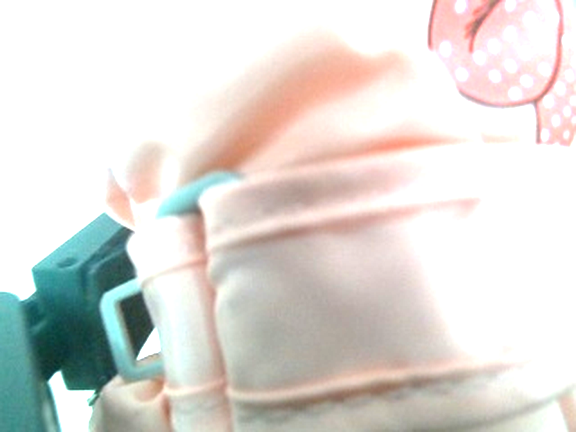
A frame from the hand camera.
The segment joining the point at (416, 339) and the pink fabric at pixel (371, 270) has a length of 10 millimetres.
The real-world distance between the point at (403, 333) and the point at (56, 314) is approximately 63 millimetres.
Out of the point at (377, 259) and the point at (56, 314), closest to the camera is the point at (377, 259).
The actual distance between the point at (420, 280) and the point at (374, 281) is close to 6 millimetres.
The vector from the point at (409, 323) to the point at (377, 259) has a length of 9 millimetres.
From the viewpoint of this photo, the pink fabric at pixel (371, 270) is 48 millimetres away.
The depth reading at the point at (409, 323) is 47 millimetres.
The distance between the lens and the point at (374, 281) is 48 millimetres.
